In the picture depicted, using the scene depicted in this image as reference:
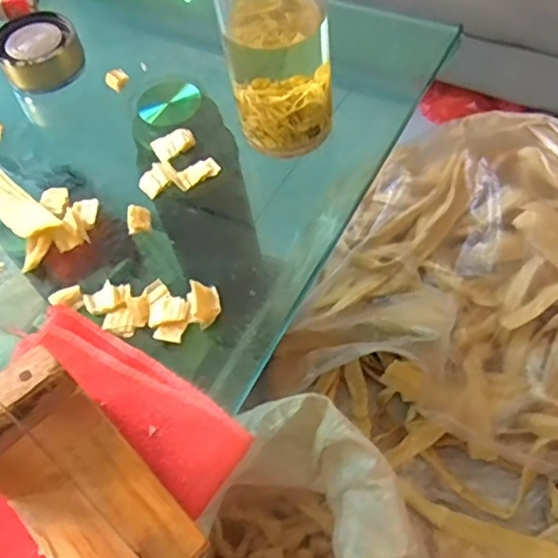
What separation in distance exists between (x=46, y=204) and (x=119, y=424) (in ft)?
0.60

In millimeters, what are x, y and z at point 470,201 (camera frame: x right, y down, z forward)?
(231, -93, 759)

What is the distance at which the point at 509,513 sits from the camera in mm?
697

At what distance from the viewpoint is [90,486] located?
32.4cm

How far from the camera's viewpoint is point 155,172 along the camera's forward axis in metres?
0.46

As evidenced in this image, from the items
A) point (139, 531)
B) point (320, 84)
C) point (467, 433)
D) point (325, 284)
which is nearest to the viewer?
point (139, 531)

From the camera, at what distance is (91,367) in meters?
0.38

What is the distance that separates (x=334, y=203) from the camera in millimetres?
855

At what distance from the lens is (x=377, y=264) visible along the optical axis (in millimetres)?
783

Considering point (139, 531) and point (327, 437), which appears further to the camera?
point (327, 437)

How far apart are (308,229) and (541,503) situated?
0.43m

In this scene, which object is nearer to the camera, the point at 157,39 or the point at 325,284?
the point at 157,39

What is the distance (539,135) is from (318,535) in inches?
22.24

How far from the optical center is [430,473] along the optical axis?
0.72 m

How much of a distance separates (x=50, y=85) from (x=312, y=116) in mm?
246

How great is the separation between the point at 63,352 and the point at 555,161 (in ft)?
2.16

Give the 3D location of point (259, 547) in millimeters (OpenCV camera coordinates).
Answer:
(-19, 273, 653)

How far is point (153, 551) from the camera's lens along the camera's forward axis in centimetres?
30.8

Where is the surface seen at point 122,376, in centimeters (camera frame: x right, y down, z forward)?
(-9.1, 5.7, 37.5)

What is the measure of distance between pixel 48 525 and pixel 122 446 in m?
0.05

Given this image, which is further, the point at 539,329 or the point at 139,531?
the point at 539,329

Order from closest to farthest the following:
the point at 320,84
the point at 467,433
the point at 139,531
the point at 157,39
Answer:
the point at 139,531 → the point at 320,84 → the point at 467,433 → the point at 157,39

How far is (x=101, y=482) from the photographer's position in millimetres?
326
